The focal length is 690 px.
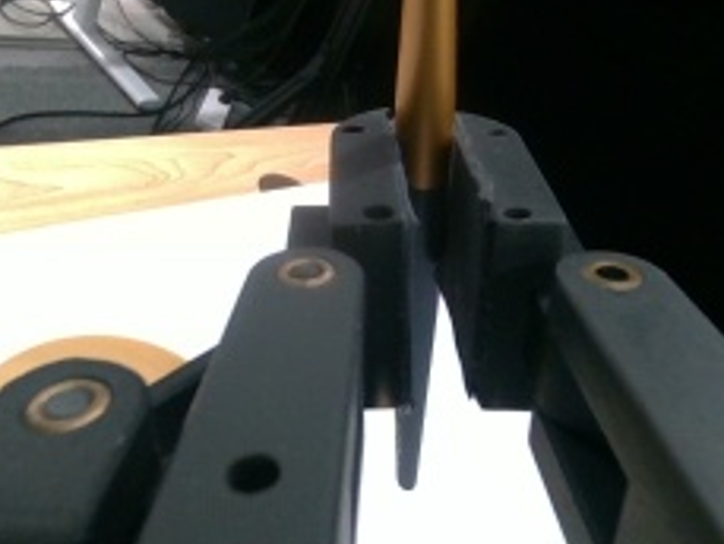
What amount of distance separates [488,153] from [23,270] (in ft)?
1.03

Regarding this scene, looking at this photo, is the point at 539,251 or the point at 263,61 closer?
the point at 539,251

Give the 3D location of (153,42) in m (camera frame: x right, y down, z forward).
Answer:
(-0.665, -0.734, 2.172)

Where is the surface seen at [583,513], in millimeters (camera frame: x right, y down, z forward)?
(23, 25, 73)

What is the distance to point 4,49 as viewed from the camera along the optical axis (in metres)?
1.79

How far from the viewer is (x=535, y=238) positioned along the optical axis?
0.08m

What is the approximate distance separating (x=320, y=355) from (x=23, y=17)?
2.23 meters

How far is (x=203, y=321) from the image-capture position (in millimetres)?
380

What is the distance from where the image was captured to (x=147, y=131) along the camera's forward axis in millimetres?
1760

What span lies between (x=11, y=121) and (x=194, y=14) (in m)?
0.72

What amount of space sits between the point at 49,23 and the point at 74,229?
187.9cm

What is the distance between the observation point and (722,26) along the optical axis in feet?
4.11

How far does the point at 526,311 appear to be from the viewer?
87 mm

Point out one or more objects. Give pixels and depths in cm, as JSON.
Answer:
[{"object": "stick", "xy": [428, 33], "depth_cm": 9.7}]

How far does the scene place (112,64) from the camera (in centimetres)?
192.1

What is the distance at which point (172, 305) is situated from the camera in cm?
37.9

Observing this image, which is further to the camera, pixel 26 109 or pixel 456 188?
pixel 26 109

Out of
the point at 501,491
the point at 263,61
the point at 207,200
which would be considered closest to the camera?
the point at 501,491
